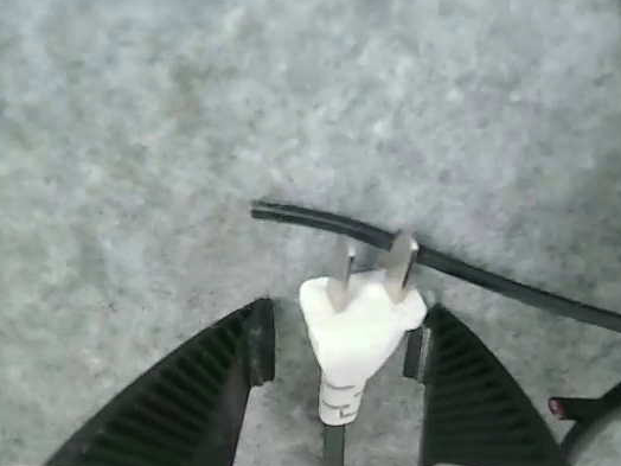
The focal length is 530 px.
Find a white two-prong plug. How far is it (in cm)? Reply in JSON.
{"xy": [358, 313], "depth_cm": 11.6}
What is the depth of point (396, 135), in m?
0.099
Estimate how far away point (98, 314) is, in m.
0.124
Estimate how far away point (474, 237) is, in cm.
10.8
